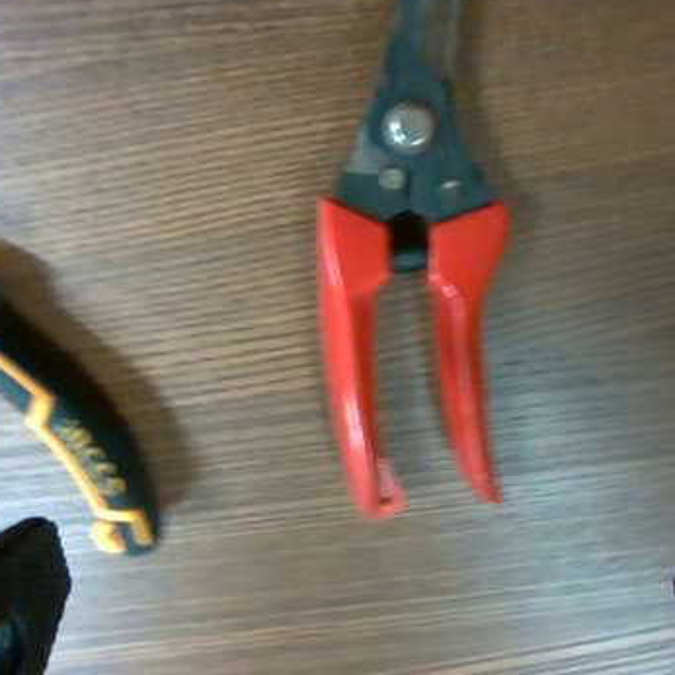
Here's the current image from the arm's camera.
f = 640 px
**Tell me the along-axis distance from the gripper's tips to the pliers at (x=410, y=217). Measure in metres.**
0.095

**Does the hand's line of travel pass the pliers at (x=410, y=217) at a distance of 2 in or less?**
Yes.

